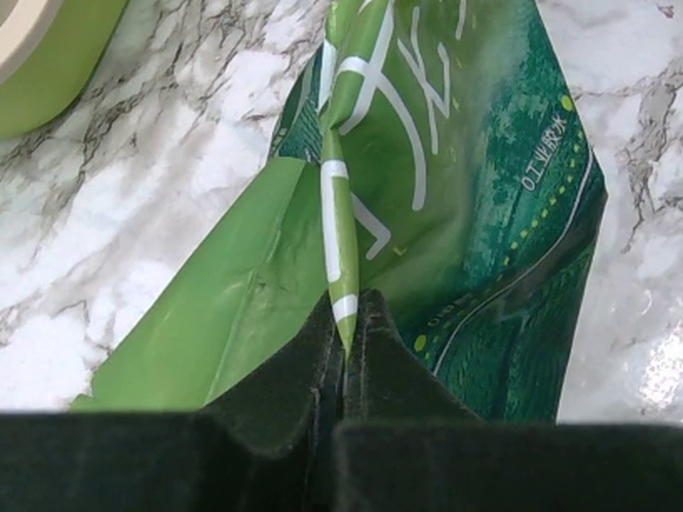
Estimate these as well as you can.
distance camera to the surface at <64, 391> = 31.2 centimetres
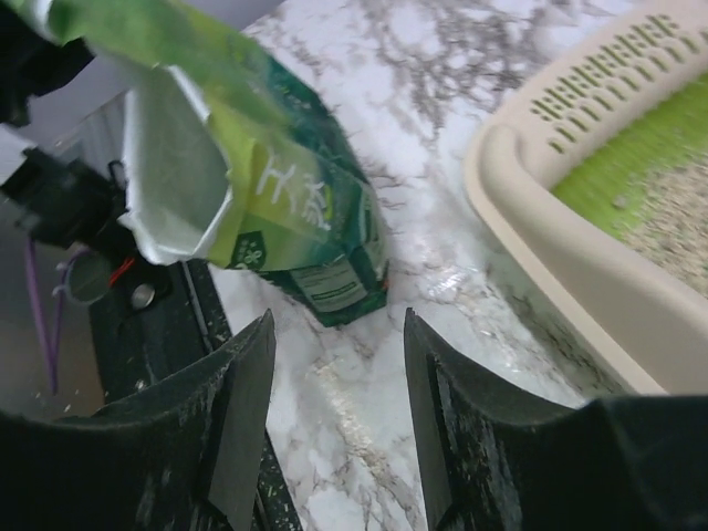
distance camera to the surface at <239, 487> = 10.3 centimetres
